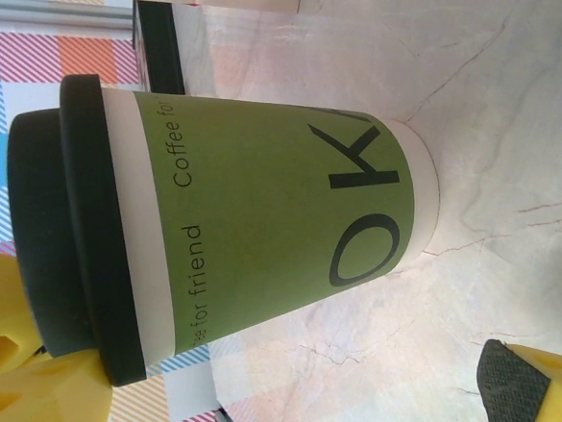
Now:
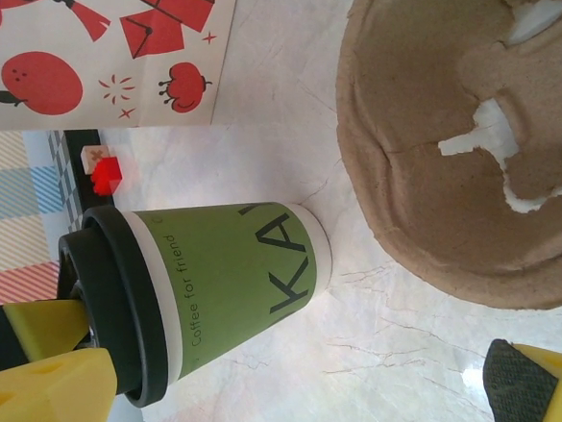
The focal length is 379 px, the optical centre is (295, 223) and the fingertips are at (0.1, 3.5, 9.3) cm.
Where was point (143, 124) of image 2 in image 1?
[203, 2]
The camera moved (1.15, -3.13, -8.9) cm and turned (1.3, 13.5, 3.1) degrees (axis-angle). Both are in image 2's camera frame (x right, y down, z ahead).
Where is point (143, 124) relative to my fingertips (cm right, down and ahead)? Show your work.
Match in image 1: (203, 2)
Lens distortion: small
With the camera's turn undone = (203, 2) rotated by (-1.3, -13.5, -3.1) degrees = (90, 1)
Shift in y = 1 - 124 = -123 px
Pixels from centre = 1 - 223 = -222 px
Depth = (focal length · move down - pixels from centre · move ahead) / shift = (379 · (-3.13) - (-222) · (-8.9)) / (-123) = (-1186.27 - 1975.8) / (-123) = -3162.07 / (-123) = 25.7 cm
Right of the camera = (x - centre x) · depth / focal length = (143 - 295) · 25.7 / 379 = -10.3 cm
Down from the camera = (y - centre y) · depth / focal length = (124 - 223) · 25.7 / 379 = -6.7 cm
Offset = (right, down, depth) - fingertips = (-10.3, -6.7, 25.7) - (0.1, 3.5, 9.3) = (-10.4, -10.2, 16.4) cm
Between the fingers? no
